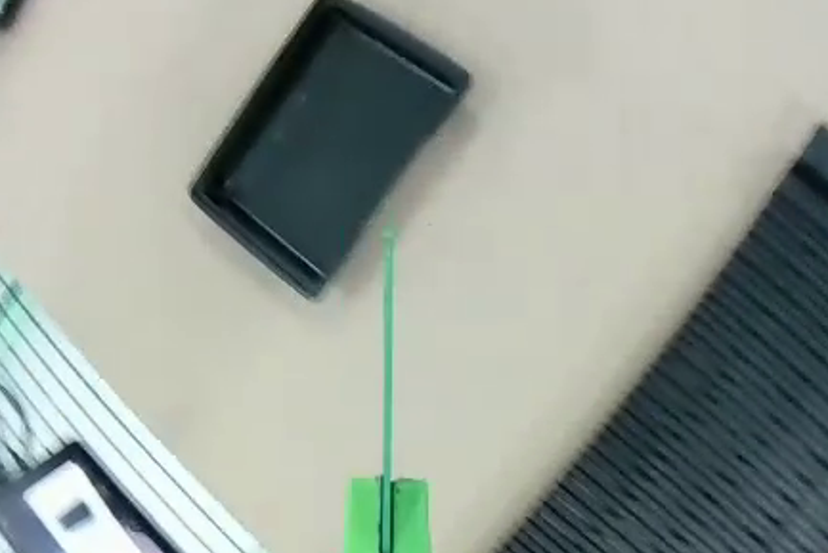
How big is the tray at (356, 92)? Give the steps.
Actual span ~ 19.0 cm
Opposite edges: (249, 249), (400, 30)
Apparent span = sqrt((400 - 249)**2 + (249 - 30)**2) = 266 px
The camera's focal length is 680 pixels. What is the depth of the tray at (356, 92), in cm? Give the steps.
Depth = focal length * actual span / apparent span = 680 * 19.0 / 266 = 48.6 cm
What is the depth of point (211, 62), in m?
0.53
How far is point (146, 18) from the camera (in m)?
0.56
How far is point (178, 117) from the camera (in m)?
0.54
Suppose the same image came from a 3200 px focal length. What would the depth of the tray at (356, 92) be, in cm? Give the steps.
Depth = focal length * actual span / apparent span = 3200 * 19.0 / 266 = 228.6 cm
